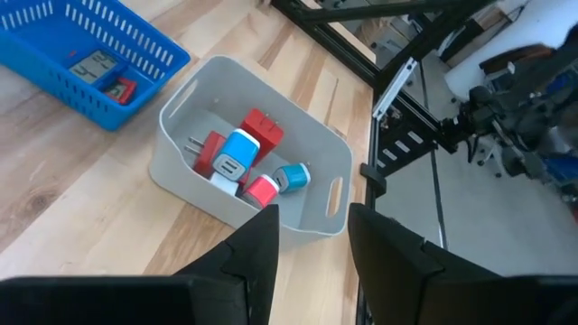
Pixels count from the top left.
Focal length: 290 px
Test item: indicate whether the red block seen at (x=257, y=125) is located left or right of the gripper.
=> left
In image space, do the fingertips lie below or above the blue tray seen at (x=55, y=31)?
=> below
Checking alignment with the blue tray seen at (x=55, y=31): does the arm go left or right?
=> left
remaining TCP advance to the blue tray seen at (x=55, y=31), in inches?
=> roughly 9.2 in
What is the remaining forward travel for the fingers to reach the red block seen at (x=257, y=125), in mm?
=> roughly 222 mm
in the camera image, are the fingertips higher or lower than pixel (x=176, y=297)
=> higher
